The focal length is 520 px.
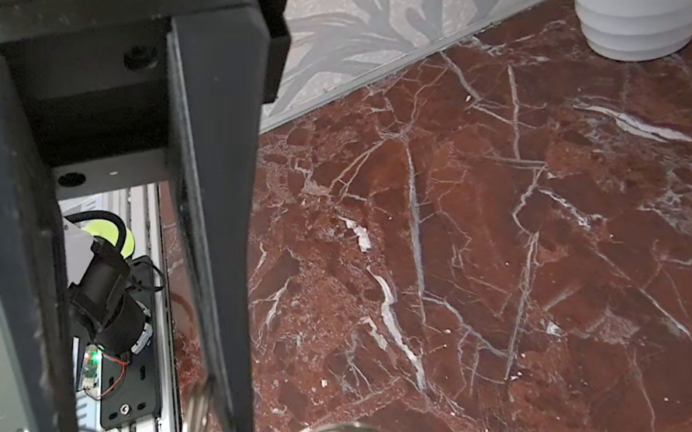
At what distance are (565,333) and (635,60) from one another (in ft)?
1.039

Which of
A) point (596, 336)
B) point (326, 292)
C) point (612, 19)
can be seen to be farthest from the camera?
point (612, 19)

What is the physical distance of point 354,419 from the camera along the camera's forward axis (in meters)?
0.506

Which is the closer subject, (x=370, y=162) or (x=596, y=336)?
(x=596, y=336)

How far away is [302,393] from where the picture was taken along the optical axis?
0.525 metres

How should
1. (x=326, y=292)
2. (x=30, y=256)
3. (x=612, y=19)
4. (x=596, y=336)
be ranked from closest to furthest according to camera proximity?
(x=30, y=256), (x=596, y=336), (x=326, y=292), (x=612, y=19)

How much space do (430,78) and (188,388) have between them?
46.8cm

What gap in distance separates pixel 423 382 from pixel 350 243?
0.156 m

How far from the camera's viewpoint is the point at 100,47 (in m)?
0.100

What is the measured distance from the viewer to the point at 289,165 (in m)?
0.703

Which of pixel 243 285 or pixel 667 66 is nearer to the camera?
pixel 243 285

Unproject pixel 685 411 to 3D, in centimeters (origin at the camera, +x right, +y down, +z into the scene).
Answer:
(22.3, 12.5, 47.6)

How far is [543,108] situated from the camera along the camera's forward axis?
663 mm

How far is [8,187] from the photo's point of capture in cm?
8.5

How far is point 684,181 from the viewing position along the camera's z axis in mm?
580

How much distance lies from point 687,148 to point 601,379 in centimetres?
23.4

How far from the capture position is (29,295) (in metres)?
0.085

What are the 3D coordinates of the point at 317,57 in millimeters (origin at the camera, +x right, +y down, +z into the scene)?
(-46, -224, 806)

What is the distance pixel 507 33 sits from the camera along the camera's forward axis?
747 mm

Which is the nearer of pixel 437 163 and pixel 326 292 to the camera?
pixel 326 292

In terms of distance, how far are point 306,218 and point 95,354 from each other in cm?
28.8

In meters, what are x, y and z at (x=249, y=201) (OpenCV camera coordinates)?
(-0.019, -0.003, 0.104)
